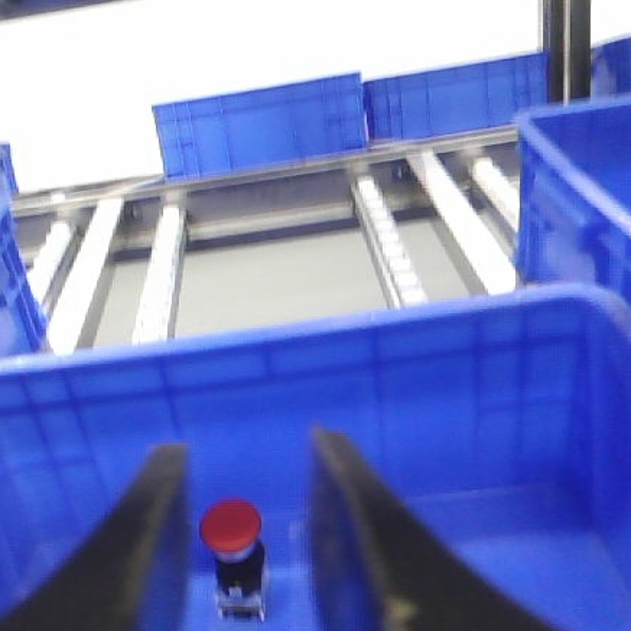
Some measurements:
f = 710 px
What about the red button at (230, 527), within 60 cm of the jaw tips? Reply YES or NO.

YES.

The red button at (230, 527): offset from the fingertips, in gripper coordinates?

0.7 cm to the left, 21.7 cm down and 26.3 cm forward.

